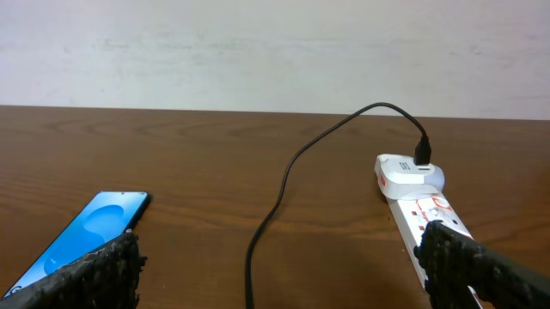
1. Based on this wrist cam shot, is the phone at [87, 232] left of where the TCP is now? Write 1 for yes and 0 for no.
1
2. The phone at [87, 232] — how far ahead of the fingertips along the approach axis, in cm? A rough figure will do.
18
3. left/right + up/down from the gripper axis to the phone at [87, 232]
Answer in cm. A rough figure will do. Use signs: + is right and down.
-21, 14
